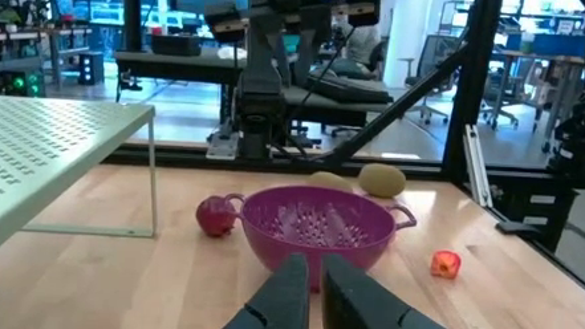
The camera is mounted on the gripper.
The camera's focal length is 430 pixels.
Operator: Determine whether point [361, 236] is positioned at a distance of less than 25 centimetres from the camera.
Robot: no
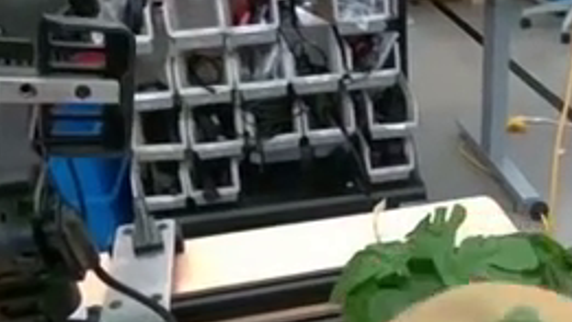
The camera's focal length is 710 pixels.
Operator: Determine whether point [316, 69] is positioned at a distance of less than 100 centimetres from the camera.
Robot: no
